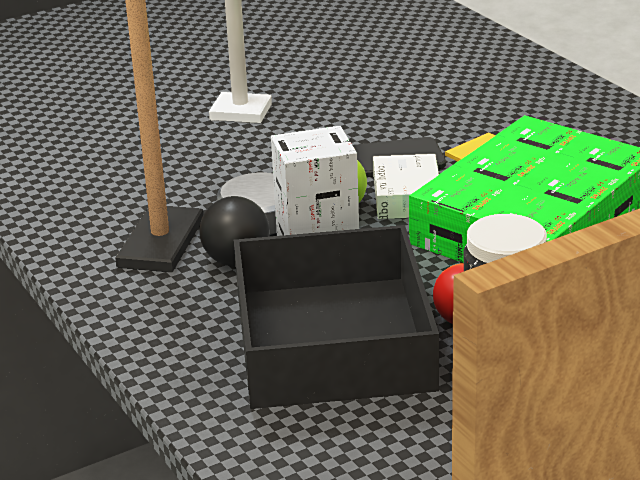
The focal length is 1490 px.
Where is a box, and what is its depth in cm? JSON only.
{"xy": [400, 181], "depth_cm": 156.3}
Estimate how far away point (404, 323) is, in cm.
137.8
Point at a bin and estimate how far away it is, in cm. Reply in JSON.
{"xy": [334, 306], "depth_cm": 140.8}
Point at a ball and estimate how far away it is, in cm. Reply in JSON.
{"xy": [231, 227], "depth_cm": 143.9}
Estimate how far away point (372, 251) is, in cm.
142.6
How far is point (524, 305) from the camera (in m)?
0.727
